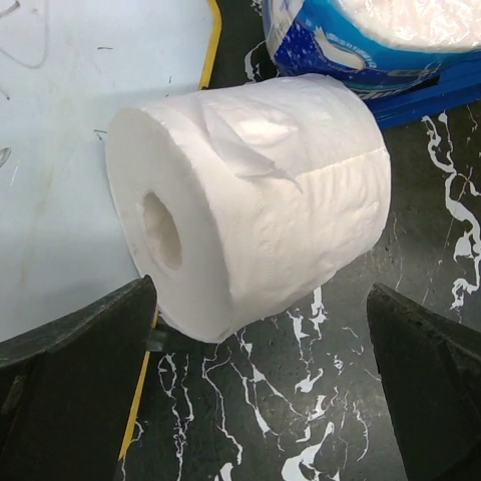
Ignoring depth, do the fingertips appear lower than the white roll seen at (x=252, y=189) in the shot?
yes
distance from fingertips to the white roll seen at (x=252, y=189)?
approximately 3.9 cm
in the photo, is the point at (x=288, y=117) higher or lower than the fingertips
higher
